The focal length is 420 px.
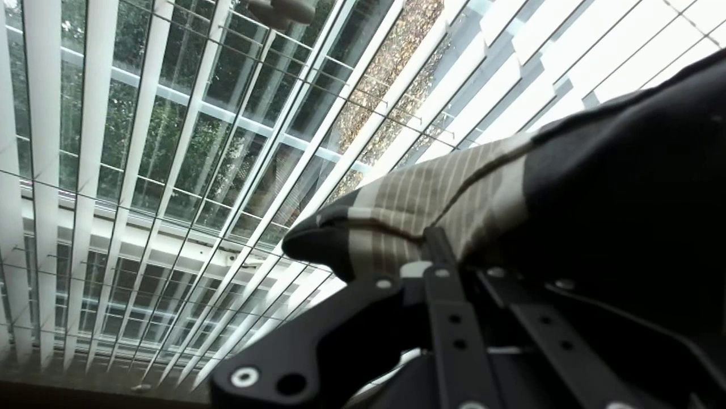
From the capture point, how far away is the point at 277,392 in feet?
0.28

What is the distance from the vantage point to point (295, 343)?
0.09 meters

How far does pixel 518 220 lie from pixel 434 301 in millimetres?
34

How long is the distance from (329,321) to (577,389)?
5.4 centimetres

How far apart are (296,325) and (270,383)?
17 mm

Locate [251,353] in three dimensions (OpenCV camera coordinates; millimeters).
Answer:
(-25, 32, 91)

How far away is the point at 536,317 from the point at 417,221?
59 millimetres

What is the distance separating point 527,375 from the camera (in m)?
0.09

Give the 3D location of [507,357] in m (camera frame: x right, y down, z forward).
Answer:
(0.032, 0.034, 0.093)

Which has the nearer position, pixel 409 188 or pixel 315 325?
pixel 315 325

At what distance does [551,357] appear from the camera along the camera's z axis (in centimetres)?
8.4

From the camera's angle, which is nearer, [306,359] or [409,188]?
[306,359]

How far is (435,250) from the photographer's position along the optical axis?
0.466 ft

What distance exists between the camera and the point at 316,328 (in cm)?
9.9

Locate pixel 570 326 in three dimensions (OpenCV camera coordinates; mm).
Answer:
(46, 27, 94)

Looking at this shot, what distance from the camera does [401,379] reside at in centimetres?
8.7

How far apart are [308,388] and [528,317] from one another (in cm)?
5.3

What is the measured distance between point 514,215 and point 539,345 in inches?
1.51

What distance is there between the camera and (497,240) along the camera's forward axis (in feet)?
0.40

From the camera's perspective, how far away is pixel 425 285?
0.12m
